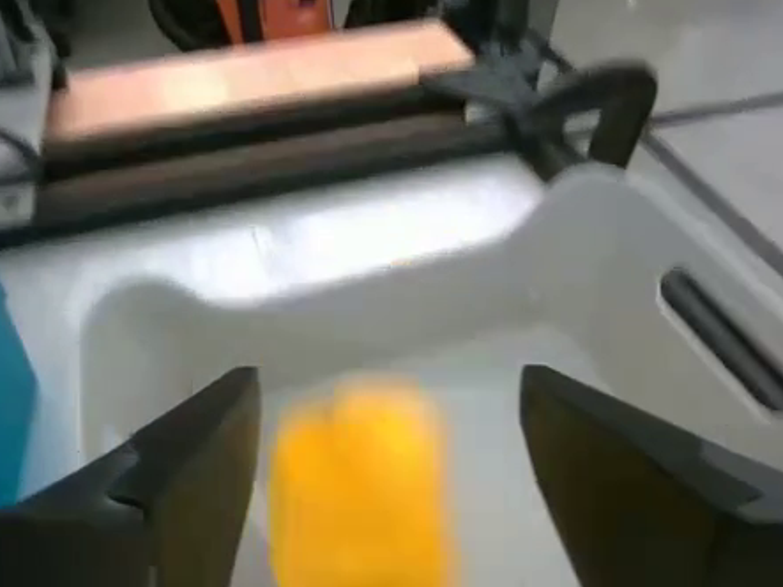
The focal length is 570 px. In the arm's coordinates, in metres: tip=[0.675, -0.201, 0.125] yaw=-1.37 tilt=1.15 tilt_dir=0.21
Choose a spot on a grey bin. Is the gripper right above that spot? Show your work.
Grey bin: at (600, 237)
Spot straight below the gripper: (382, 531)
Gap right in the picture ≈ 0.090 m
Gap up in the picture ≈ 0.106 m
Picture right, in the arm's axes = (cos(yaw), sin(yaw)) = (cos(-1.37), sin(-1.37)) = (0.199, -0.980)
Picture up, in the arm's axes = (-sin(yaw), cos(yaw)) = (0.980, 0.199)
Move = gap right × picture right + gap up × picture up = 0.090 × (0.199, -0.980) + 0.106 × (0.980, 0.199) = (0.122, -0.067) m
Target = tip + move = (0.675, -0.201) + (0.122, -0.067) = (0.797, -0.268) m
Length of the move = √(0.122² + (-0.067)²) = 0.139 m
Lined up (within 0.02 m)? 0.139 ≥ 0.02, so no
